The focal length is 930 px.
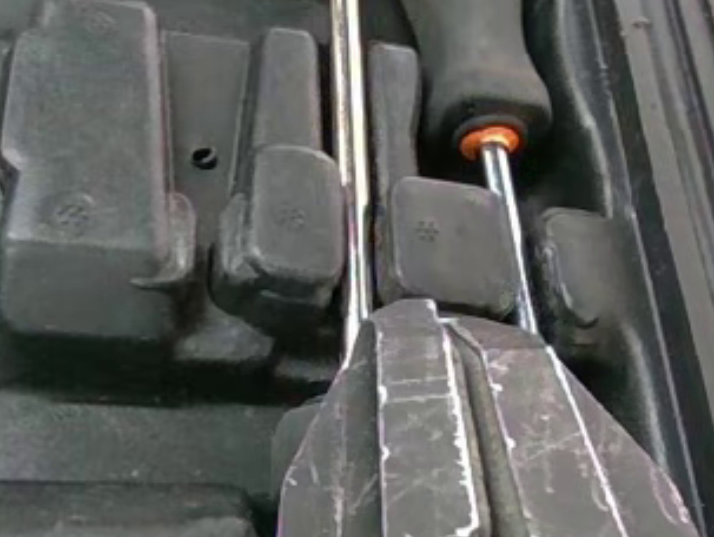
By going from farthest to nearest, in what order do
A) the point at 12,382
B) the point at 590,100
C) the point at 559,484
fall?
the point at 590,100 → the point at 12,382 → the point at 559,484

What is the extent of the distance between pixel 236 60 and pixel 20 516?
7.6cm

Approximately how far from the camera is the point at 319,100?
0.451ft

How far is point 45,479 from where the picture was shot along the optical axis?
0.112 meters

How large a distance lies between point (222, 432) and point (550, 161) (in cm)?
6.4

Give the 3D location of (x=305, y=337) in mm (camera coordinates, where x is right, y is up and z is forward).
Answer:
(-7, -9, 122)

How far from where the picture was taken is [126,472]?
0.115 meters

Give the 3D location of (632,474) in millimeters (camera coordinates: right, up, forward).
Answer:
(21, -16, 70)

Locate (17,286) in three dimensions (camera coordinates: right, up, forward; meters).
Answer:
(-0.040, -0.002, 0.110)

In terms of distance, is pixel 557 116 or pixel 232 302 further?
pixel 557 116

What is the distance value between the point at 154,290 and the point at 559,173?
6.4 cm

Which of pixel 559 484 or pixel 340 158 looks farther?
pixel 340 158

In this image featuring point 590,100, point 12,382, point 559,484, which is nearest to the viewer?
point 559,484

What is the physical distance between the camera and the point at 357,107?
0.137 meters

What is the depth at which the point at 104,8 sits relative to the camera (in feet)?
0.427

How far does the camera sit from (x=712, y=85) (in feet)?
0.470

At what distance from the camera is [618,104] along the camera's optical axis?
141 mm

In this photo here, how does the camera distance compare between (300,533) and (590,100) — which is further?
(590,100)

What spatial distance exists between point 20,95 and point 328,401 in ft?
0.206

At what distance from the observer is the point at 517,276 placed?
12.7cm

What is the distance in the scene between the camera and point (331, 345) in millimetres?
124
